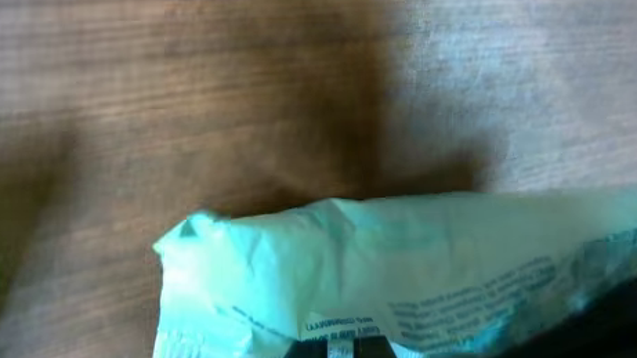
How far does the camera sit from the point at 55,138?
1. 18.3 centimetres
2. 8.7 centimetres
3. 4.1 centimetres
2
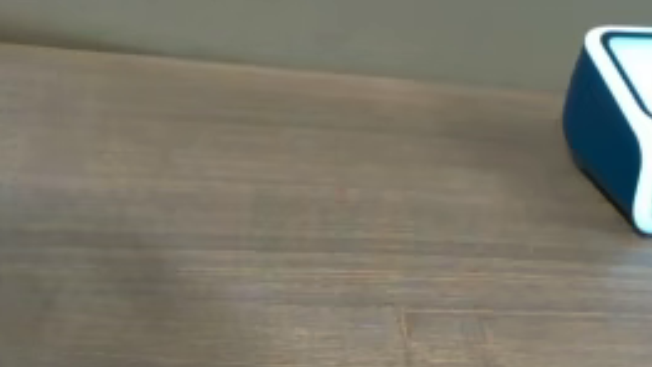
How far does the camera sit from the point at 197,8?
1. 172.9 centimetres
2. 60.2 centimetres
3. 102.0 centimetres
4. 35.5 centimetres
2
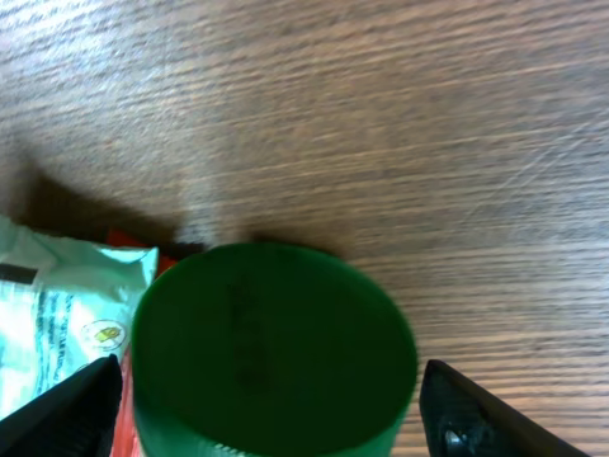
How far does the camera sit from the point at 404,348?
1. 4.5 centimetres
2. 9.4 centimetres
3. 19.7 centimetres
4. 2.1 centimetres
2
